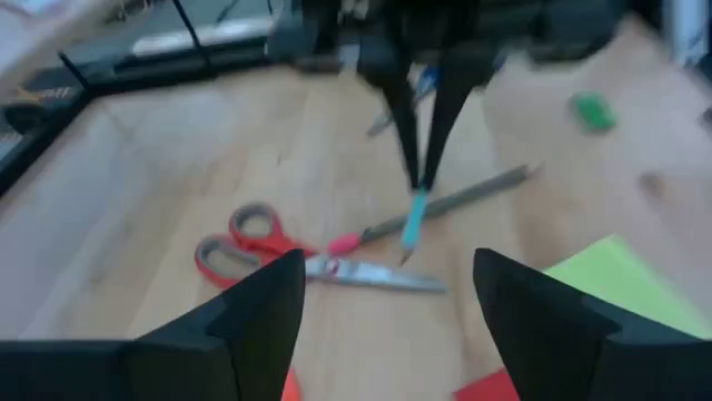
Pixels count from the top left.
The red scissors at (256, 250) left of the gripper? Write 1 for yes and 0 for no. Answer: 1
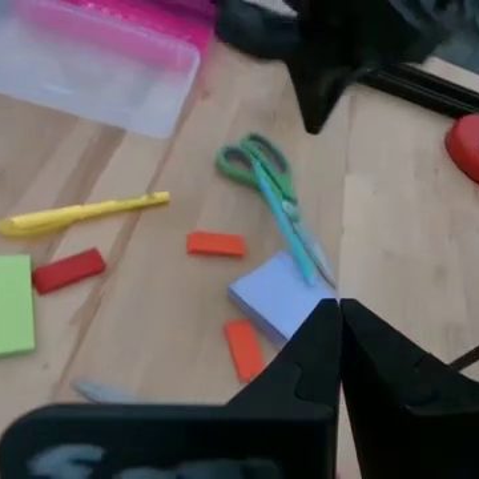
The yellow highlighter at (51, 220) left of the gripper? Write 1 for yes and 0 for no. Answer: 1
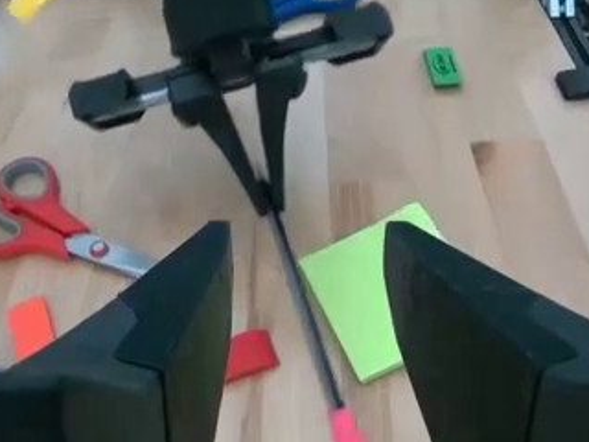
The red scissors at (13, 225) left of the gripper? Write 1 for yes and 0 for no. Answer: 1
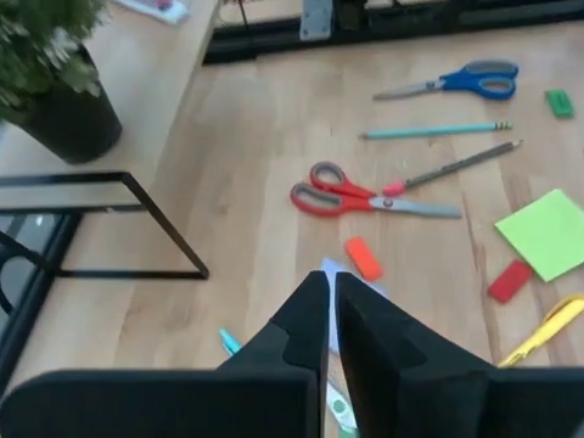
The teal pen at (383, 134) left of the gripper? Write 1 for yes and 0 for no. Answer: 0
